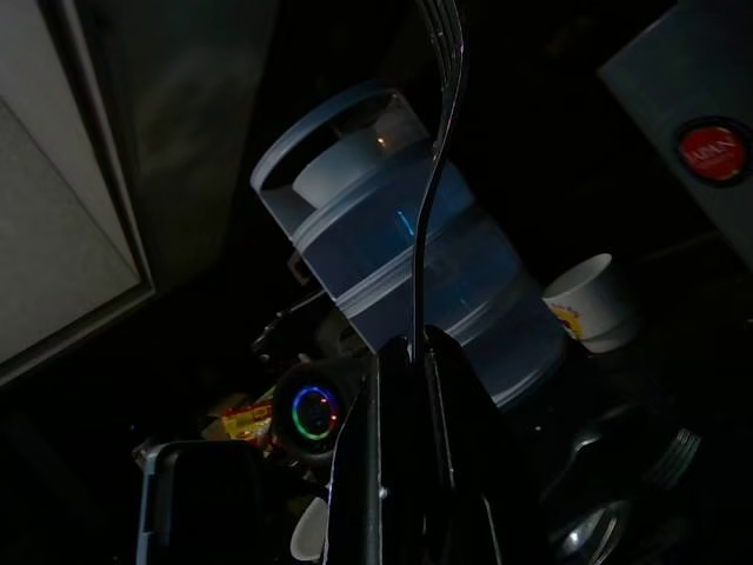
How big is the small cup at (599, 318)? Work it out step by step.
Actual size ≈ 9.9 cm
Edge pixels: (572, 269), (615, 347)
Size in the image = √((615 − 572)² + (347 − 269)²) = 89 px
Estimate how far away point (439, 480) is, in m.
0.069
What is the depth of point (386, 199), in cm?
58.6
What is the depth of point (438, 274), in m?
0.549
